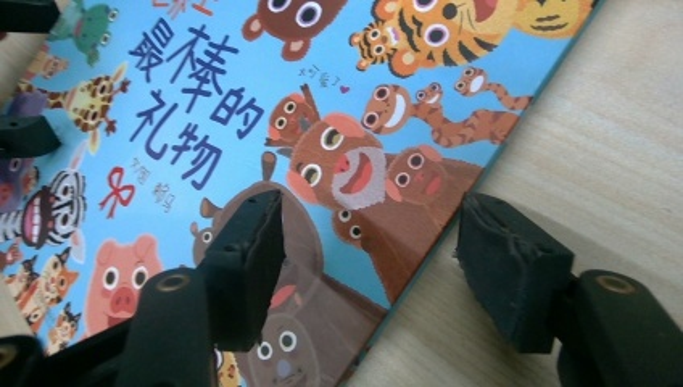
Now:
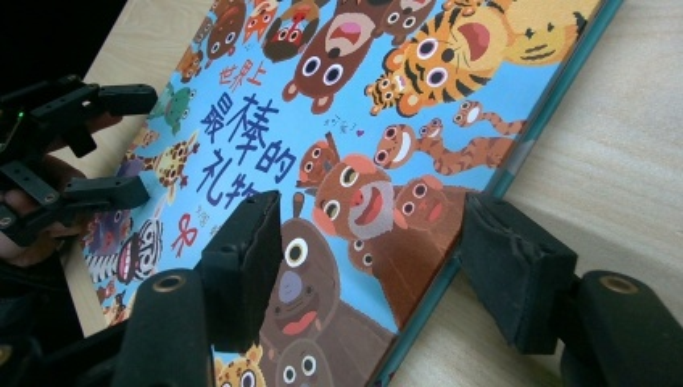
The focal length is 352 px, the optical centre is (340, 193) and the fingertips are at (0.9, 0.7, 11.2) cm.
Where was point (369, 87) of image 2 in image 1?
[355, 36]
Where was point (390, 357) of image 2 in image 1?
[376, 335]
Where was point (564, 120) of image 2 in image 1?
[562, 86]
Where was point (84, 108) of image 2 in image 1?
out of view
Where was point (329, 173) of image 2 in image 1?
[307, 132]
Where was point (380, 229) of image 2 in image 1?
[370, 200]
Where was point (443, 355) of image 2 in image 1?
[424, 327]
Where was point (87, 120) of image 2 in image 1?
out of view
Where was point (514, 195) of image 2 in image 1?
[505, 164]
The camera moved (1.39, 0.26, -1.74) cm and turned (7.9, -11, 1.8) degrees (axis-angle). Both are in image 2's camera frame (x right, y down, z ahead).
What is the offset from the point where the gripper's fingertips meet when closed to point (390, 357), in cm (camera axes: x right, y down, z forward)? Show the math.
Same point in image 1: (376, 335)
Lens distortion: small
Corrected for the turn = (376, 335) rotated by (-7.9, 11, -1.8) degrees = (458, 400)
Shift in x = 458 - 390 = 68 px
Pixels from centre = 458 - 340 = 118 px
Depth = (focal length * move right - pixels from centre * move ahead) / shift = (352 * 1.39 - 118 * (-1.74)) / 68 = (489.28 - (-205.32)) / 68 = 694.6 / 68 = 10.2 cm
Right of the camera = (x - centre x) * depth / focal length = (390 - 340) * 10.2 / 352 = 1.4 cm
Down from the camera = (y - centre y) * depth / focal length = (357 - 193) * 10.2 / 352 = 4.8 cm
From the fingertips = (right, down, depth) - fingertips = (1.4, 4.8, 10.2) - (0.9, 0.7, 11.2) = (0.5, 4.1, -1.0) cm
Would the fingertips close on that exact spot? no
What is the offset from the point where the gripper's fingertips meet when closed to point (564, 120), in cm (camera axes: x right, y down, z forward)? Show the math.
Same point in image 1: (562, 86)
Lens distortion: small
Corrected for the turn = (562, 86) rotated by (-7.9, 11, -1.8) degrees = (656, 116)
Shift in x = 656 - 564 = 92 px
Pixels from centre = 656 - 340 = 316 px
Depth = (focal length * move right - pixels from centre * move ahead) / shift = (352 * 1.39 - 316 * (-1.74)) / 92 = (489.28 - (-549.84)) / 92 = 1039.12 / 92 = 11.3 cm
Right of the camera = (x - centre x) * depth / focal length = (564 - 340) * 11.3 / 352 = 7.2 cm
Down from the camera = (y - centre y) * depth / focal length = (120 - 193) * 11.3 / 352 = -2.3 cm
From the fingertips = (right, down, depth) - fingertips = (7.2, -2.3, 11.3) - (0.9, 0.7, 11.2) = (6.3, -3.0, 0.1) cm
Would the fingertips close on that exact spot? no
